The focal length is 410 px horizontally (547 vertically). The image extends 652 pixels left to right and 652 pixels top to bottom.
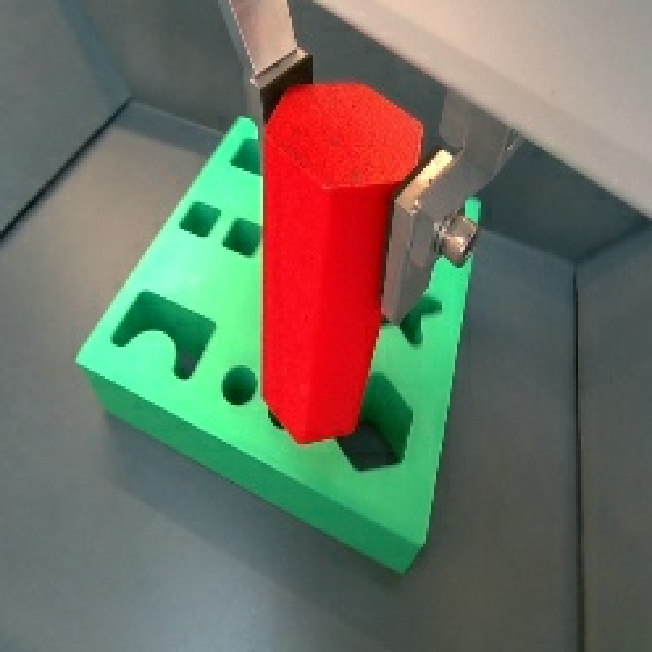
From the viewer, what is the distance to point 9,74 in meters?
0.39

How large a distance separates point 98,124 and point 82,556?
1.159 feet

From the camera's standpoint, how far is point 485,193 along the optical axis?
39.5 centimetres

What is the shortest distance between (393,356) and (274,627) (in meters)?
0.14

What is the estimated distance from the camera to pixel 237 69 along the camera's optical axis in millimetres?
414

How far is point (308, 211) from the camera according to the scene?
121mm

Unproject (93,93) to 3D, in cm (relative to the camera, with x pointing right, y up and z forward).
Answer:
(-25.9, 19.5, 44.6)

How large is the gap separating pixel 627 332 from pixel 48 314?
0.46 meters

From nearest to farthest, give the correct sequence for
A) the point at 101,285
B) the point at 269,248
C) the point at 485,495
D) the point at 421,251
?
the point at 421,251 → the point at 269,248 → the point at 485,495 → the point at 101,285

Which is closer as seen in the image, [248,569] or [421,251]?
[421,251]

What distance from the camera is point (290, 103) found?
0.14 metres

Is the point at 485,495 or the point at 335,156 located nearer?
the point at 335,156

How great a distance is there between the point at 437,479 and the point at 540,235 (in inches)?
8.64

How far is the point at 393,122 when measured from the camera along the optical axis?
13.6 cm

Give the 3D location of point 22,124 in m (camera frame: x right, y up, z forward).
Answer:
(-0.298, 0.148, 0.391)

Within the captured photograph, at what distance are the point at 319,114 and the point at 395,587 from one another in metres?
0.22

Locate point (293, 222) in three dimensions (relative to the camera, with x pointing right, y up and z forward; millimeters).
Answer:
(-10, 24, 129)

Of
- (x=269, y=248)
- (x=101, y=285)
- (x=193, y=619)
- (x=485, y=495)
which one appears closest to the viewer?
(x=269, y=248)

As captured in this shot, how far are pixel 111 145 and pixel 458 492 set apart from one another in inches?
16.95

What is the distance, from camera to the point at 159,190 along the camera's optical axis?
410mm

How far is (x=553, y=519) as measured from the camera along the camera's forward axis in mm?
282

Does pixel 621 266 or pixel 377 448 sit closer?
pixel 377 448

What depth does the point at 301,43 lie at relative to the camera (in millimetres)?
388
